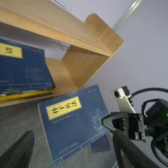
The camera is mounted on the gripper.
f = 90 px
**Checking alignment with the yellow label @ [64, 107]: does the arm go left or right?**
Pretty sure it's left.

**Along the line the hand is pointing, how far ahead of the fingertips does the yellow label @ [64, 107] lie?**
That'd be 125 millimeters.

